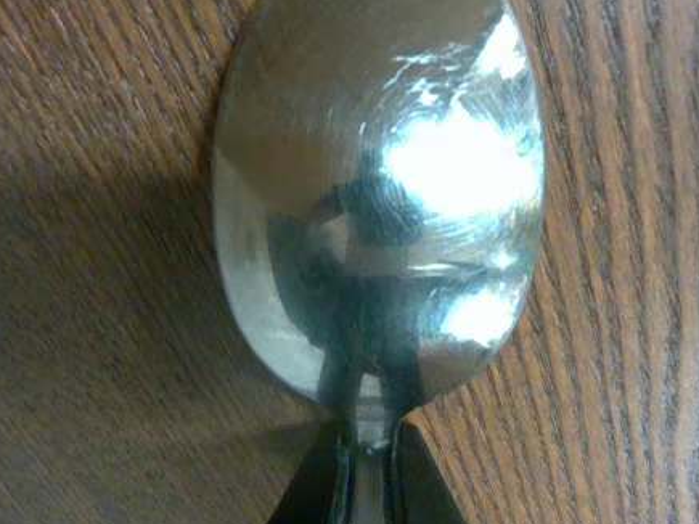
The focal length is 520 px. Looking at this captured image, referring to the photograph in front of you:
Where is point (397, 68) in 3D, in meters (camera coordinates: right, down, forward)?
(0.006, -0.025, 0.068)

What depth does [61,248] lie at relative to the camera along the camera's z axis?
84mm

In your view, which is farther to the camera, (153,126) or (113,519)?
(113,519)

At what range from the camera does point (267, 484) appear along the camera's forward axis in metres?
0.10

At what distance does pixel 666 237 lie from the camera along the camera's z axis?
78 millimetres

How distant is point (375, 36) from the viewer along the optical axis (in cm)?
6.7

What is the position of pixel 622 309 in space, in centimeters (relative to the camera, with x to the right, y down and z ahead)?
(4.4, 0.8, 8.3)

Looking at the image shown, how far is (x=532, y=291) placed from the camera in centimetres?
8.2

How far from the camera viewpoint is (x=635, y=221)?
0.08 metres

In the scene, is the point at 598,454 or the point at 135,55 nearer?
the point at 135,55

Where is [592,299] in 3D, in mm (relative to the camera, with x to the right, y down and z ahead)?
(39, 6, 82)

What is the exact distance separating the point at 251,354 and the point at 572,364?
0.06m

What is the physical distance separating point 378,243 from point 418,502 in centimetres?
3.4

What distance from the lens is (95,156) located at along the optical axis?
7.8cm

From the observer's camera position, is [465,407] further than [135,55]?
Yes

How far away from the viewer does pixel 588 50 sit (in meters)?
0.07

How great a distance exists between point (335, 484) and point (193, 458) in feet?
0.14

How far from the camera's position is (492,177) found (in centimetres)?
7.2

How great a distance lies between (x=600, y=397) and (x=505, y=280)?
0.03m

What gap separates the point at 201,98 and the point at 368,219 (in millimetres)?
29

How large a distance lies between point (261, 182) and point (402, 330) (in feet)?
0.10
